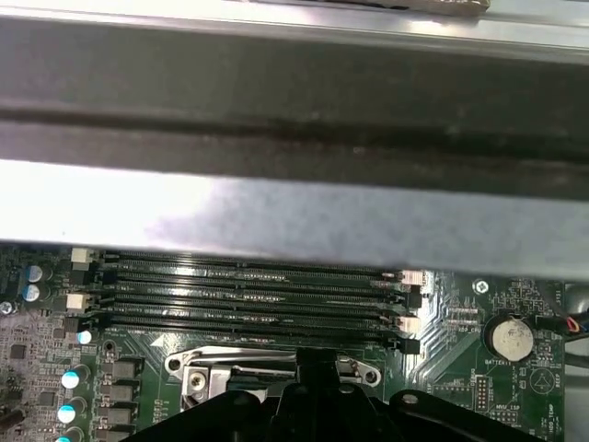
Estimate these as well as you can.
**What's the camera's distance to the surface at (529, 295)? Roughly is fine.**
approximately 180 mm

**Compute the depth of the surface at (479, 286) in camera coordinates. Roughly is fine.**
approximately 178 mm

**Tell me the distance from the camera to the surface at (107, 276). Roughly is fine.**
approximately 168 mm

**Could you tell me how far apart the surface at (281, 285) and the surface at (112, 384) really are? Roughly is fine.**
approximately 90 mm

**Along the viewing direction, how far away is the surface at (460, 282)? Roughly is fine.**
approximately 179 mm

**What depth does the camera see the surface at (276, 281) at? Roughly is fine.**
approximately 176 mm

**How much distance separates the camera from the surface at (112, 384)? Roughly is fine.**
approximately 167 mm

